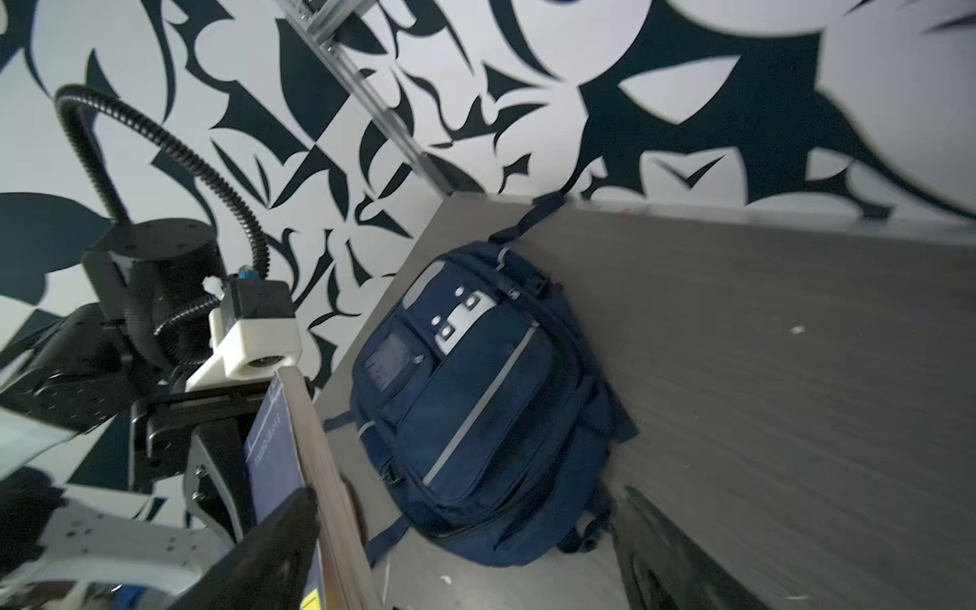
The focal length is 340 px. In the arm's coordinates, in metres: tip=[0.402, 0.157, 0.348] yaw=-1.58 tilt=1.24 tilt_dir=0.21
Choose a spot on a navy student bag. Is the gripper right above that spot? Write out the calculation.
Navy student bag: pixel (489, 416)
Going straight down, the gripper lands at: (665, 583)
Gap right in the picture ~ -0.133 m
Gap up in the picture ~ 0.154 m
Picture right, in the arm's axes = (cos(yaw), sin(yaw)) = (cos(-1.58), sin(-1.58)) = (-0.009, -1.000)
Picture up, in the arm's axes = (-sin(yaw), cos(yaw)) = (1.000, -0.009)
Move = gap right * picture right + gap up * picture up = -0.133 * (-0.009, -1.000) + 0.154 * (1.000, -0.009) = (0.155, 0.132) m
Target = tip + move = (0.402, 0.157) + (0.155, 0.132) = (0.557, 0.289) m
Length of the move = sqrt(0.155**2 + 0.132**2) = 0.204 m
Lined up (within 0.02 m)? 0.204 >= 0.02, so no
